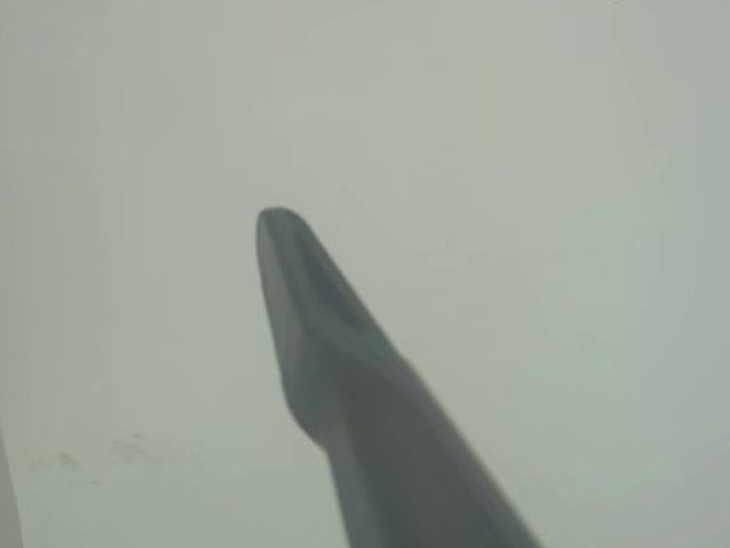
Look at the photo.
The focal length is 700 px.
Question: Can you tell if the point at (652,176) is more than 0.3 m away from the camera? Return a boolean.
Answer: true

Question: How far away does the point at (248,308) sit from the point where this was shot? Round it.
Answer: approximately 0.77 m

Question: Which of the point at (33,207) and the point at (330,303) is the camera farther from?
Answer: the point at (33,207)

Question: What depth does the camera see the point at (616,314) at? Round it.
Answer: approximately 0.88 m

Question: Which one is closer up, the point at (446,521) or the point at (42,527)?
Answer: the point at (446,521)

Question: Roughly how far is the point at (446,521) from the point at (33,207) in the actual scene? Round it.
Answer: approximately 0.64 m

